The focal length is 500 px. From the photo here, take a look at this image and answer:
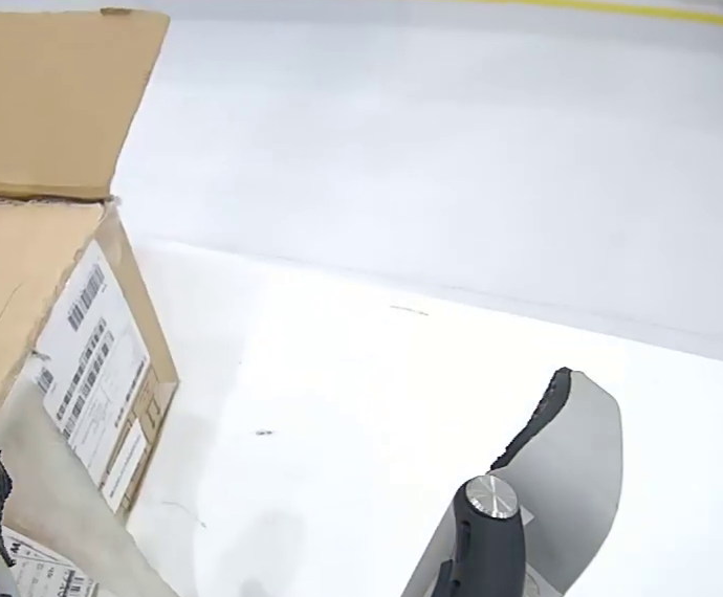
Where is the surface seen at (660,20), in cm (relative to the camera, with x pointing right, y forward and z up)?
(119.4, 232.2, 111.9)

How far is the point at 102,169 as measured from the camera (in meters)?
0.215

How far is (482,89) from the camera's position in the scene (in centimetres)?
191.8

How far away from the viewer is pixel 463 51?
209.0cm

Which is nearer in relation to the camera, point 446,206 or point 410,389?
point 410,389

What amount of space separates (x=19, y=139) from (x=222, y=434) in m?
0.206

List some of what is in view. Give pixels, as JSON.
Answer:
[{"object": "label", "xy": [49, 591]}]

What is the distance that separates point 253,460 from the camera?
30.8 centimetres

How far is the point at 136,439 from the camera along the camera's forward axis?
28.0 centimetres

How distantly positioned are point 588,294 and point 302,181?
0.823 metres

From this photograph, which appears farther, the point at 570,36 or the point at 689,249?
the point at 570,36

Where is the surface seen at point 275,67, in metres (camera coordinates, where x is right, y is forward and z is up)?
(-0.354, 1.977, 0.873)

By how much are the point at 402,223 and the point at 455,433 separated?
1.134 m

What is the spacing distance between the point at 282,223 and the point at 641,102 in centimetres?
133.8

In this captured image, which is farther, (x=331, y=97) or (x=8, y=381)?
(x=331, y=97)

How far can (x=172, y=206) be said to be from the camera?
4.689 ft

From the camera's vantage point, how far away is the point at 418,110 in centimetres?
181.0

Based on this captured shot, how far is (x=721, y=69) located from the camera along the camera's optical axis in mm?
2085
